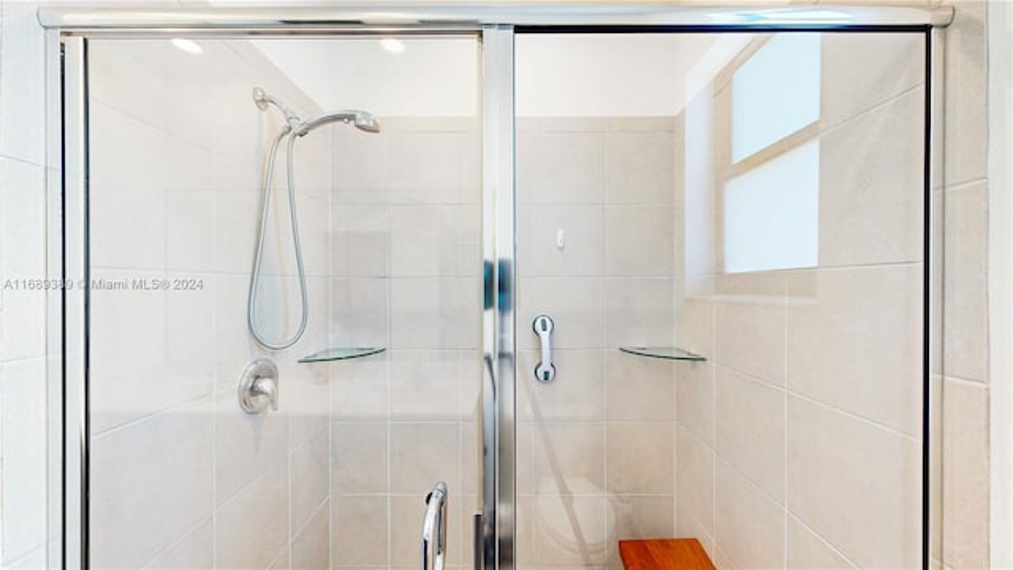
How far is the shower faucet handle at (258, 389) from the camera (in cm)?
103.4
